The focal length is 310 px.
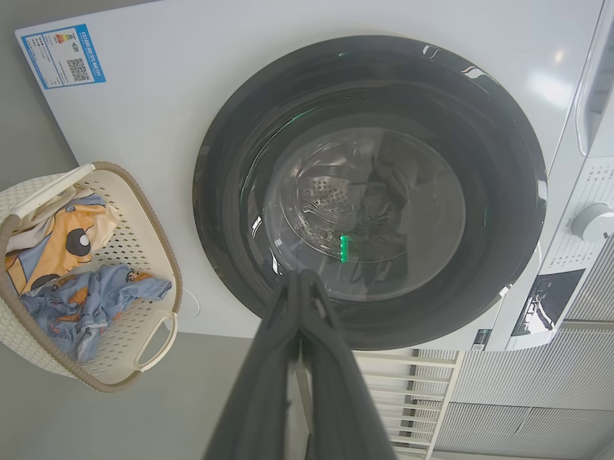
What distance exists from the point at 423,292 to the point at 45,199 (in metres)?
0.514

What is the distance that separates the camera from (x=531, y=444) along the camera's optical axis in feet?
6.872

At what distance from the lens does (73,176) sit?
0.360 meters

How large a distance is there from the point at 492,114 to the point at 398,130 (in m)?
0.103

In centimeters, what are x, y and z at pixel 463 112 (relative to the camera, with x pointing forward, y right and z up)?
(34.0, 17.1, 12.8)

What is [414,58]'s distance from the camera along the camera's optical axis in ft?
1.009

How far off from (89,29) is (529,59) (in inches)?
19.91

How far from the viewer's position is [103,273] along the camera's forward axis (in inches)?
19.82

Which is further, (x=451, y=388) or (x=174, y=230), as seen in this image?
(x=451, y=388)

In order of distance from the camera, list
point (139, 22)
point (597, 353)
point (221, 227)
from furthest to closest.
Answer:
point (597, 353), point (221, 227), point (139, 22)

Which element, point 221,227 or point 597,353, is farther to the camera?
point 597,353

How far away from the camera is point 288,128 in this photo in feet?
1.247

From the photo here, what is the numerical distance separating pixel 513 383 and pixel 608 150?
194.0 cm

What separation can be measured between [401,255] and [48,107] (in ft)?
1.939

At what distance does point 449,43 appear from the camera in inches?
12.66

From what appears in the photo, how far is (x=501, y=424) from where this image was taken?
2.029 meters

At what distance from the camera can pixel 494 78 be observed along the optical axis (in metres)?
0.334

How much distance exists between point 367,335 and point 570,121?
41.2 cm

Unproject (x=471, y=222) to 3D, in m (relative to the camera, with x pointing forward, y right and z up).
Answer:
(0.440, 0.230, 0.010)

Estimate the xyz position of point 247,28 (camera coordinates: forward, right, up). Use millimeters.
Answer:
(342, -67, 224)

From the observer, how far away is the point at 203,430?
92.2cm

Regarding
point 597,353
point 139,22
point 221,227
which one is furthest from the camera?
point 597,353

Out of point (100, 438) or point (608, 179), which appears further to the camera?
point (100, 438)
